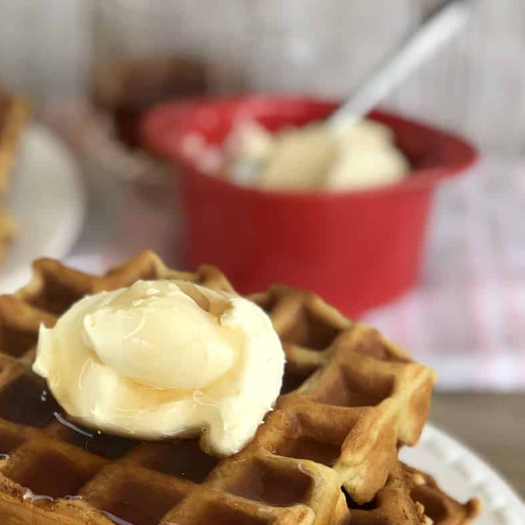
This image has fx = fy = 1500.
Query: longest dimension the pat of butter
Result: 5.1 cm
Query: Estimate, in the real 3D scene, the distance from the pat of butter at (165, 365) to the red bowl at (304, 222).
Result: 20.0 cm
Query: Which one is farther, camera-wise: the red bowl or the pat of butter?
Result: The red bowl
